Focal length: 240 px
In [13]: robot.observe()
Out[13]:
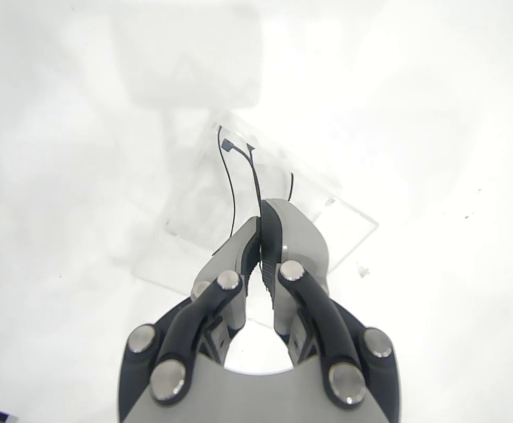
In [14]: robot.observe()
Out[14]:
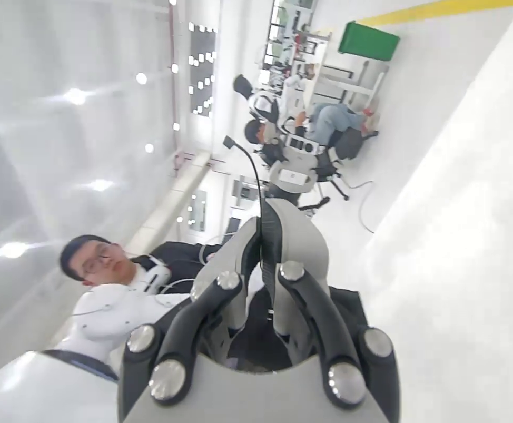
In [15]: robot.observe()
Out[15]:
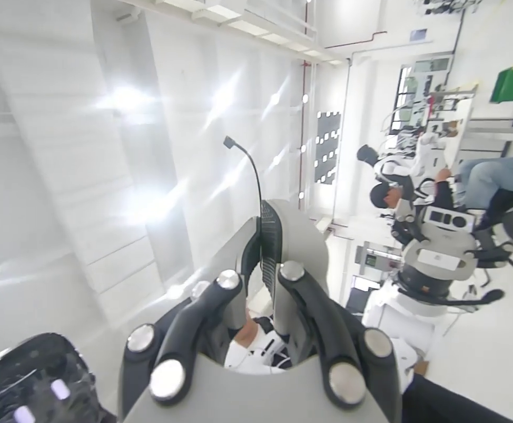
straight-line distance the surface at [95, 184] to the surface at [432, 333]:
4860 mm
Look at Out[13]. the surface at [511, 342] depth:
232 mm
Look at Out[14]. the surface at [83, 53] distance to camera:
4143 mm
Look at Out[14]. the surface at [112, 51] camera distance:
4646 mm
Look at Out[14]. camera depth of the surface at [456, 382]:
283 mm
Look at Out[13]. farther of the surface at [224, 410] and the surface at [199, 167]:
the surface at [199, 167]
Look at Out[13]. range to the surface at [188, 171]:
140 mm
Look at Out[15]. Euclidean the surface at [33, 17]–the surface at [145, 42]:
1440 mm
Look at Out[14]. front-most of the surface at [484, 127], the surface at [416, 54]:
the surface at [484, 127]
